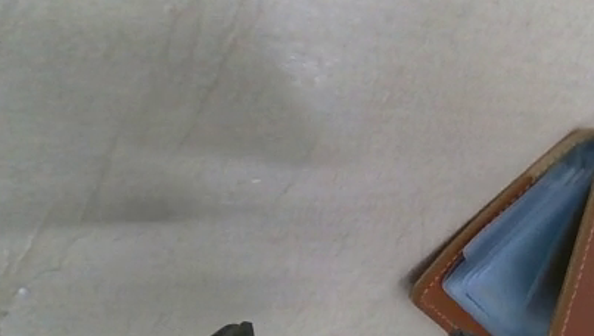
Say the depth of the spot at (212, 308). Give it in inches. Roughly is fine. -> 8 inches.
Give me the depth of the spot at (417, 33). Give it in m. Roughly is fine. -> 0.17 meters.
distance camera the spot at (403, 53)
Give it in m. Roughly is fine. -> 0.17 meters.
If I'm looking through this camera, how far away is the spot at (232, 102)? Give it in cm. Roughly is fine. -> 16 centimeters.
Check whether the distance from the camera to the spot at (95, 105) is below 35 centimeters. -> Yes.
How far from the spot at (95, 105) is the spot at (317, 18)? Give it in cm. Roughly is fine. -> 6 centimeters.
